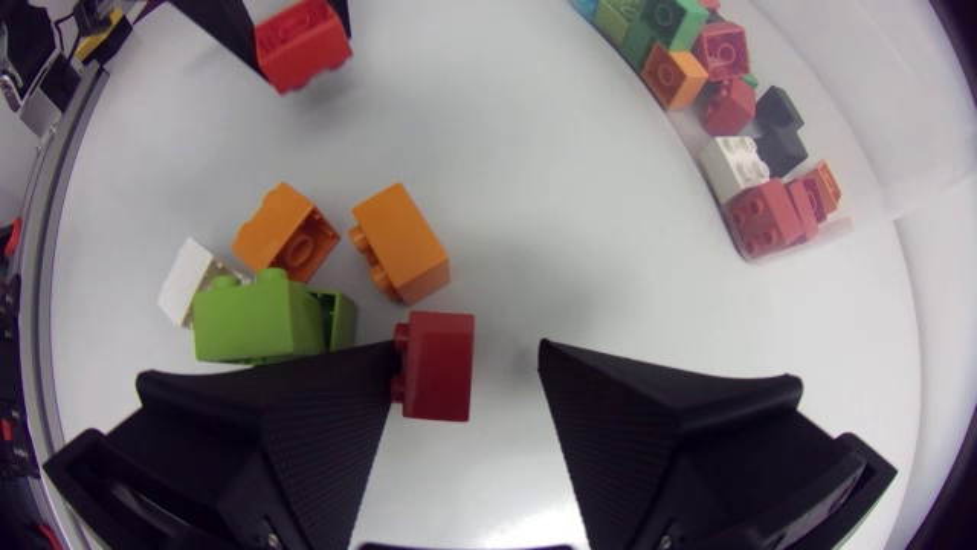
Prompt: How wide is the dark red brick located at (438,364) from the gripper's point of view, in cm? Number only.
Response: 2.0

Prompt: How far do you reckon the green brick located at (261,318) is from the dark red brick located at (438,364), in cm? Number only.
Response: 5.0

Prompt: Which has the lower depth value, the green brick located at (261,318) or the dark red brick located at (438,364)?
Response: green brick

